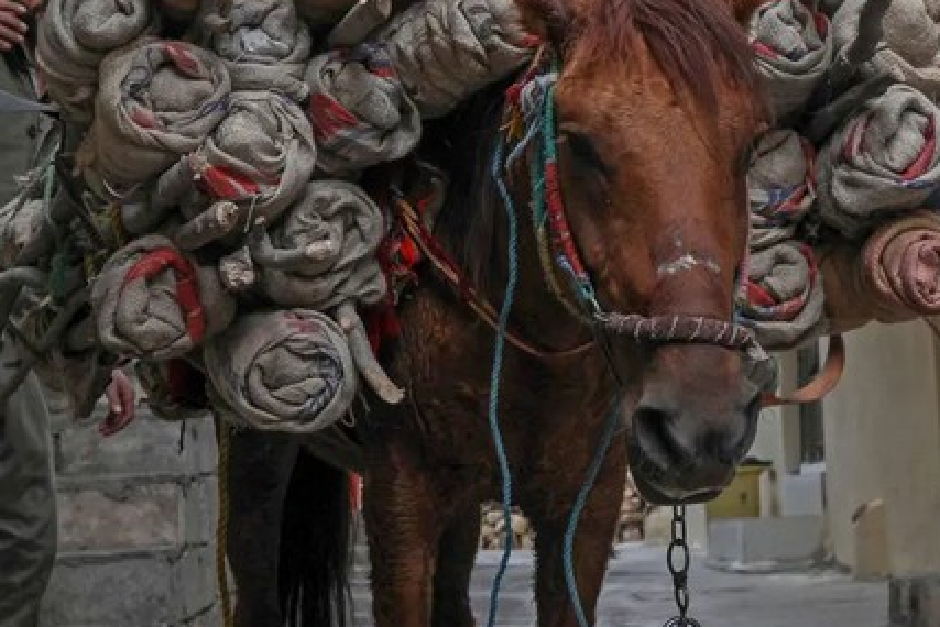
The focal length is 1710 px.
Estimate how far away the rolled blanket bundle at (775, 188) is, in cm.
295.7
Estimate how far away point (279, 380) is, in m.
2.764
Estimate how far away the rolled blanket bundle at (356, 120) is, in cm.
291.4
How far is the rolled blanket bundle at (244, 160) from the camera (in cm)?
273.2
